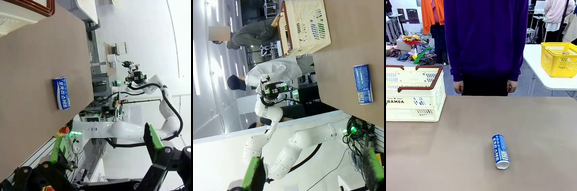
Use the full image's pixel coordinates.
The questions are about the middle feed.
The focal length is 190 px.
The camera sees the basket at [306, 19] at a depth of 84.3 cm.
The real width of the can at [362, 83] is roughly 5.2 cm.
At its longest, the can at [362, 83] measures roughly 13.3 cm.
